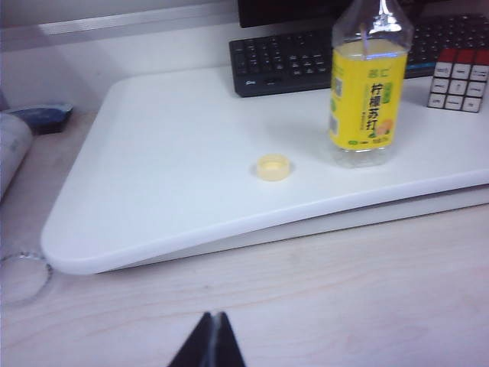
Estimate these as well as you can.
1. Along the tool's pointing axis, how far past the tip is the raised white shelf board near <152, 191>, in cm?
About 22.5 cm along the axis.
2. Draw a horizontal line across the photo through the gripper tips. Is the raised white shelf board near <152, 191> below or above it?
In the photo, the raised white shelf board near <152, 191> is above the gripper tips.
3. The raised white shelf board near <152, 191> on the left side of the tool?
yes
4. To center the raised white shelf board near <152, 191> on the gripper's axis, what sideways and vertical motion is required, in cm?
Shift 8.9 cm to the left and 9.0 cm down.
